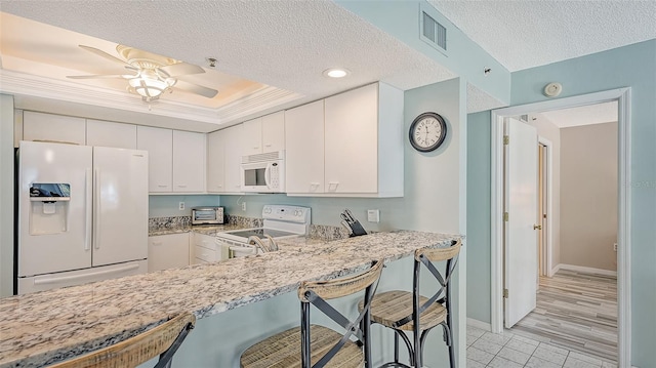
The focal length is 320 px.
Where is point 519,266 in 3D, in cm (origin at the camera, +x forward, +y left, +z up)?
(319, -193, -83)

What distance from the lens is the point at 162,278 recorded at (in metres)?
1.15

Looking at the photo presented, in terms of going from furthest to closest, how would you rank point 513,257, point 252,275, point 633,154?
point 513,257 → point 633,154 → point 252,275

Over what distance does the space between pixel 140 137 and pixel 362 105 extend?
2782 millimetres

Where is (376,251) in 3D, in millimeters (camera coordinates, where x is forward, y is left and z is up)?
(1611, -248, -345)

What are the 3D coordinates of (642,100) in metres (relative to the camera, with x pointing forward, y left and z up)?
(2.29, -2.27, 0.60)

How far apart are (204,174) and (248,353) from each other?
3.40m

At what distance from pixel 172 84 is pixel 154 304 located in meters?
2.28

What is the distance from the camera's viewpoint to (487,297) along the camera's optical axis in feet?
9.99

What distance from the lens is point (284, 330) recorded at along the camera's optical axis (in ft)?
4.95

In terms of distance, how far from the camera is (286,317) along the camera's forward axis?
4.99 feet

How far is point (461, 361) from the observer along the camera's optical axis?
219 centimetres

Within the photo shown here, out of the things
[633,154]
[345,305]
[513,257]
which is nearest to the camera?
[345,305]

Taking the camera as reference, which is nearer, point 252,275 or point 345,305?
point 252,275

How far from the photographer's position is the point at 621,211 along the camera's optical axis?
2342 mm

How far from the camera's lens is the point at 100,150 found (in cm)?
294

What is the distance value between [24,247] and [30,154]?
76cm

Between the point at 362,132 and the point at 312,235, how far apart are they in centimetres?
135

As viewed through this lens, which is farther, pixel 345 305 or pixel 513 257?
pixel 513 257

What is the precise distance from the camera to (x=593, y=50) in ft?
7.99

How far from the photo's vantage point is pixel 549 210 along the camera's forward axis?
4.86m

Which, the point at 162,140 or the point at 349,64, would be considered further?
the point at 162,140

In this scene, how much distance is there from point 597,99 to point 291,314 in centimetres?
277
